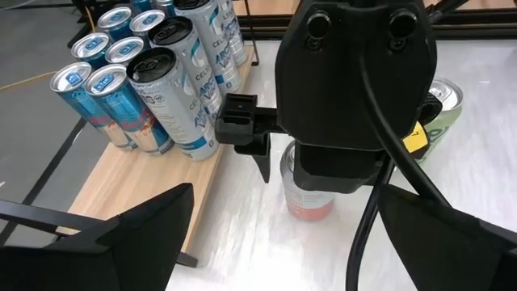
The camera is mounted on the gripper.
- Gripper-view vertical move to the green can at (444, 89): up
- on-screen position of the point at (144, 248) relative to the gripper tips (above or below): below
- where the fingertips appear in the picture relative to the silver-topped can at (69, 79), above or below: below
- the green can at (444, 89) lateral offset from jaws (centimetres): 19 to the right
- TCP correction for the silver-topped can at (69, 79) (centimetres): 24 to the left, then 3 up
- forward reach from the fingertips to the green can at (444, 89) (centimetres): 20
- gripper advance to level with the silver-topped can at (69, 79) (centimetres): 22
